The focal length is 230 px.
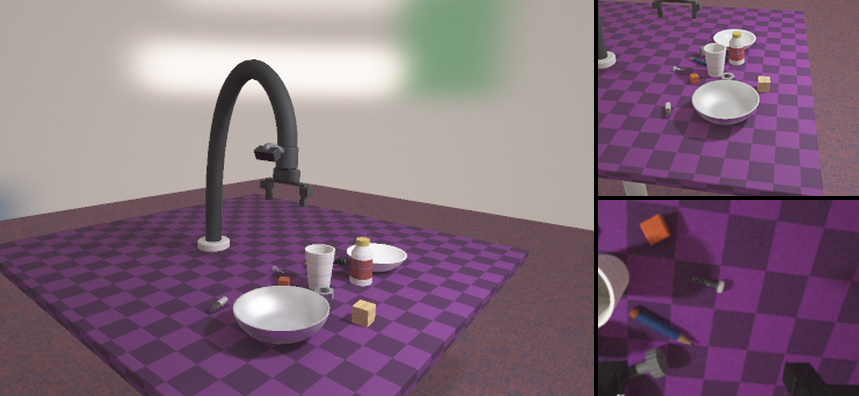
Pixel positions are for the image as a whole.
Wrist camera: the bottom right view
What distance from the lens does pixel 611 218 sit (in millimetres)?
256

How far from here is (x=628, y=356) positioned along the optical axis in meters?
0.302

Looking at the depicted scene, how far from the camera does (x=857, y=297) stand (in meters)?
0.324

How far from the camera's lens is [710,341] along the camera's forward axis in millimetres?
313

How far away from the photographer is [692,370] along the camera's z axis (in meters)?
0.322

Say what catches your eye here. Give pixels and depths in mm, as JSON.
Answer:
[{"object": "marker", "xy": [659, 326], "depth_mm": 283}, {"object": "block", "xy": [655, 229], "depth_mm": 245}, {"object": "bolt", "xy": [711, 283], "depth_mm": 282}]

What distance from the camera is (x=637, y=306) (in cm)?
28.6

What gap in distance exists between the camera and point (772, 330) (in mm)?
321
